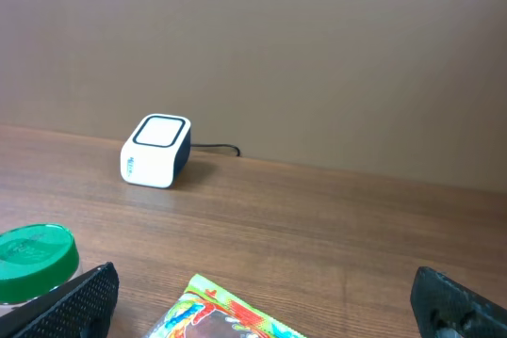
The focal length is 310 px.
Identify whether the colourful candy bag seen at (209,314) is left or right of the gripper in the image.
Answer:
The answer is left.
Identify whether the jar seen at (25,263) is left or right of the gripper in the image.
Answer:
The answer is left.
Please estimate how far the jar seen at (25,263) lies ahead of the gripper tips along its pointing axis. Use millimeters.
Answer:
It's 100 millimeters.
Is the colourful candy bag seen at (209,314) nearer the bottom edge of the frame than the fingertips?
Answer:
Yes.
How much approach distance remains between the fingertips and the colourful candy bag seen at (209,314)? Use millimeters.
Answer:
105 millimeters more.
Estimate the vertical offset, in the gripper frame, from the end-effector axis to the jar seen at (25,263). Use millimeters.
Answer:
The gripper should go 84 millimeters down.
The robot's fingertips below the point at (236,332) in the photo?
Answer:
No.
